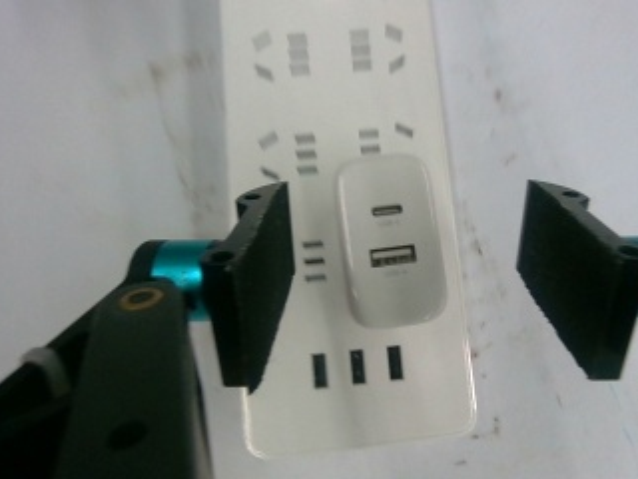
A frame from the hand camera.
How broad is the white UGREEN plug-in charger seen at (385, 204), in cm? -> about 3.6 cm
The white UGREEN plug-in charger seen at (385, 204) — real length, in cm? -> about 6.6 cm
Measure how far the power strip seen at (335, 114) and the white UGREEN plug-in charger seen at (385, 204) are from each other. (Unit: cm) -> about 4.1 cm
